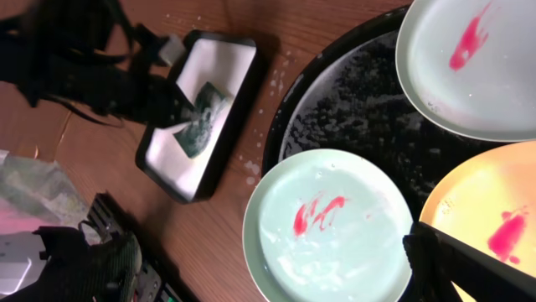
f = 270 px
Q: In this wrist-cam shot, is the black tray at pixel x=360, y=109 on the left or the right side of the fingers? Answer in a sentence.
A: To center on the black tray at pixel x=360, y=109, the arm must translate right.
Q: Quick check: fingertips to the black tray at pixel x=360, y=109, along the approach axis, how far, in cm? A rough figure will do. Answer in a sentence.
A: The fingertips would draw even with the black tray at pixel x=360, y=109 after a forward move of 24 cm.
